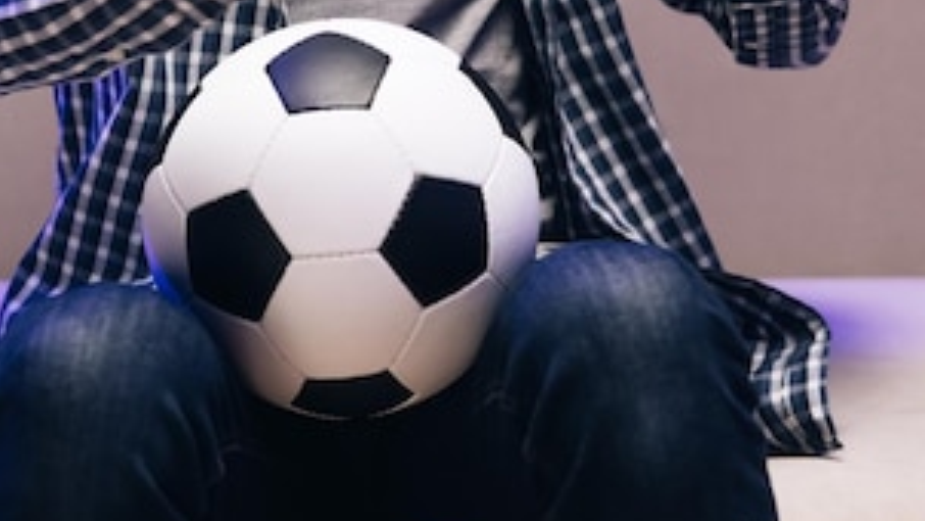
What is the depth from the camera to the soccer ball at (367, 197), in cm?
160.2
